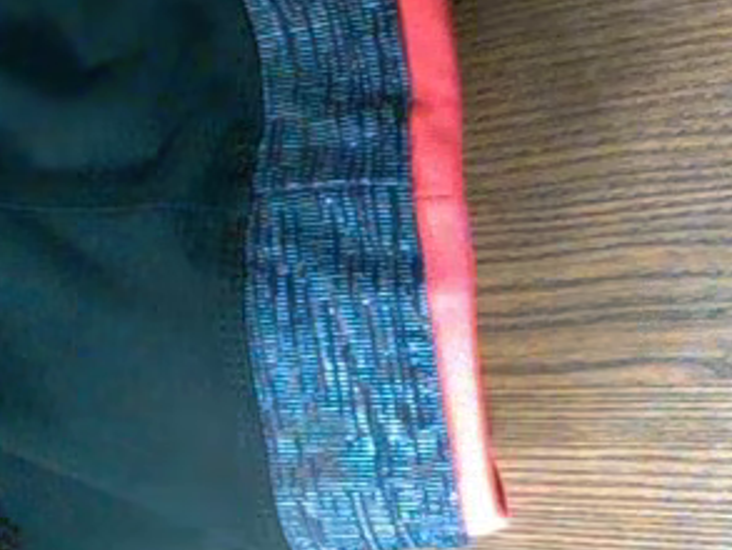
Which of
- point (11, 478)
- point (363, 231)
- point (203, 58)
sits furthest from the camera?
point (11, 478)

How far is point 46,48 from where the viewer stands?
183 millimetres

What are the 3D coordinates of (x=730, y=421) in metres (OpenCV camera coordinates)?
(0.073, 0.029, 0.161)

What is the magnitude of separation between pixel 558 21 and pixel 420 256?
0.053 meters

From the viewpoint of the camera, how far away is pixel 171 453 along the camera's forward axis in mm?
189

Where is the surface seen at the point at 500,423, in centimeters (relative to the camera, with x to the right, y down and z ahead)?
(3.0, 3.3, 18.1)

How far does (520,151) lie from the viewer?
161 millimetres

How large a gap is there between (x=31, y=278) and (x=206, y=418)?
0.190 ft

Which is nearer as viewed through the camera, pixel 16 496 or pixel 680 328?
pixel 680 328

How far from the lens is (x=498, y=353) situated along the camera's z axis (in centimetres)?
17.7

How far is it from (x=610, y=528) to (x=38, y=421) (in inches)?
5.47

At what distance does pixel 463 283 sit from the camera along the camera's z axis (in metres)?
0.141

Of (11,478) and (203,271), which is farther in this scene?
(11,478)

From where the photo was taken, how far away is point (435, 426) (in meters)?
0.145

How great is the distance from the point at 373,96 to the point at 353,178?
15 mm

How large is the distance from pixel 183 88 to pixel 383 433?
83 millimetres

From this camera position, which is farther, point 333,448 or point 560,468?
point 560,468

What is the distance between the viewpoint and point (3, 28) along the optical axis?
0.187 m

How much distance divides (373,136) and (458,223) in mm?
22

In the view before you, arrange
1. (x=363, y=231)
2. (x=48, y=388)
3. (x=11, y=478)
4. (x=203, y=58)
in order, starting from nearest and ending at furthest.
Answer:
(x=363, y=231), (x=203, y=58), (x=48, y=388), (x=11, y=478)

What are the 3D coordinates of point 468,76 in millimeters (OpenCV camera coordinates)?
(21, -40, 161)

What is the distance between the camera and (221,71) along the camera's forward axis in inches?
6.55

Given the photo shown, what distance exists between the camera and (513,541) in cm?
19.0
